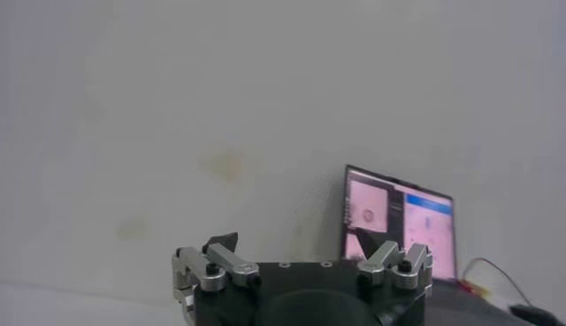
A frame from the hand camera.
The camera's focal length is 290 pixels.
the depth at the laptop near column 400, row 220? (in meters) Its depth is about 0.755 m.
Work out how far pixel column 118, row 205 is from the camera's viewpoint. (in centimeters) 59.6 cm, roughly.
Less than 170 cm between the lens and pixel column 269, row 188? yep
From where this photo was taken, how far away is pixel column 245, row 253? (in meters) It's 0.689 m away.
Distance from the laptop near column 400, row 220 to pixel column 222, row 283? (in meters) They're about 0.696 m apart.
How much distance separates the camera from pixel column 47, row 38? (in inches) Pixel column 47, row 38 sits about 21.2 in away.
